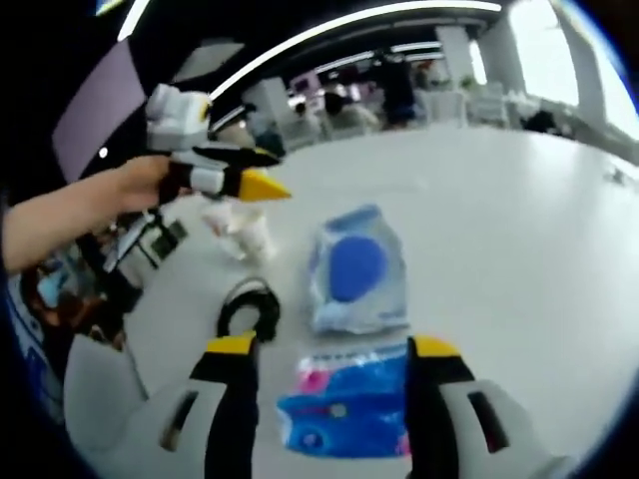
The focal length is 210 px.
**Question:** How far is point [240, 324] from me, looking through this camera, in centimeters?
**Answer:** Looks like 26.9cm.

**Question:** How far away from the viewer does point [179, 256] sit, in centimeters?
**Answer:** It's 55.2cm away.

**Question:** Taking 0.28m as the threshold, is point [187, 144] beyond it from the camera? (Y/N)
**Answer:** N.

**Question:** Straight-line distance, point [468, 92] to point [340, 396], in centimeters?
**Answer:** Roughly 331.3cm.

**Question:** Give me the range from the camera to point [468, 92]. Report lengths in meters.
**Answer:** The camera is 1.824m from point [468, 92].

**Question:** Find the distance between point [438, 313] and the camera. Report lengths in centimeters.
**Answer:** About 19.4cm.

